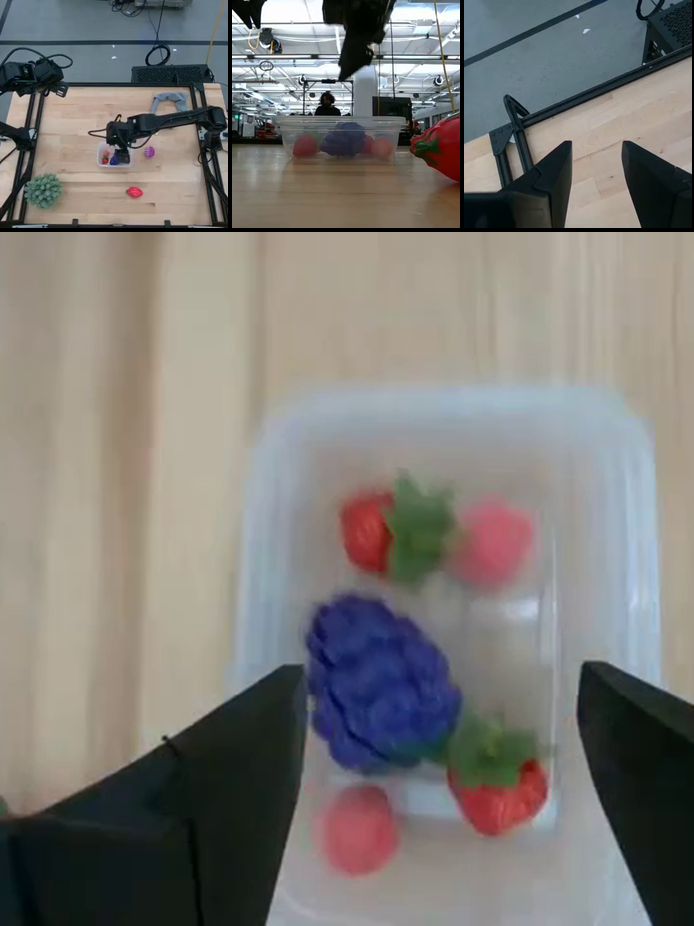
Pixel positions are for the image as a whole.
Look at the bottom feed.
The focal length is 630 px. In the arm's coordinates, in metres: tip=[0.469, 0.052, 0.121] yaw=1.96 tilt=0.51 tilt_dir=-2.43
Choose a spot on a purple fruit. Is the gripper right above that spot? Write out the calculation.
Purple fruit: pixel (383, 680)
Going straight down, the gripper lands at: (469, 672)
Gap right in the picture ≈ -0.025 m
Gap up in the picture ≈ -0.001 m
Picture right, in the arm's axes = (cos(yaw), sin(yaw)) = (cos(1.96), sin(1.96)) = (-0.379, 0.925)
Picture up, in the arm's axes = (-sin(yaw), cos(yaw)) = (-0.925, -0.379)
Move = gap right · picture right + gap up · picture up = -0.025 · (-0.379, 0.925) + (-0.001) · (-0.925, -0.379) = (0.010, -0.023) m
New position = tip + move = (0.469, 0.052) + (0.010, -0.023) = (0.479, 0.029) m
Distance to move = √(0.010² + (-0.023)²) = 0.025 m
Lined up (within 0.02 m)? 0.025 ≥ 0.02, so no
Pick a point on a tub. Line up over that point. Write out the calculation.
Tub: pixel (266, 522)
Going straight down, the gripper lands at: (469, 672)
Gap right in the picture ≈ -0.079 m
Gap up in the picture ≈ 0.058 m
Picture right, in the arm's axes = (cos(yaw), sin(yaw)) = (cos(1.96), sin(1.96)) = (-0.379, 0.925)
Picture up, in the arm's axes = (-sin(yaw), cos(yaw)) = (-0.925, -0.379)
Move = gap right · picture right + gap up · picture up = -0.079 · (-0.379, 0.925) + 0.058 · (-0.925, -0.379) = (-0.024, -0.095) m
New position = tip + move = (0.469, 0.052) + (-0.024, -0.095) = (0.445, -0.043) m
Distance to move = √((-0.024)² + (-0.095)²) = 0.098 m
Lined up before the move (within 0.02 m)? 0.098 ≥ 0.02, so no
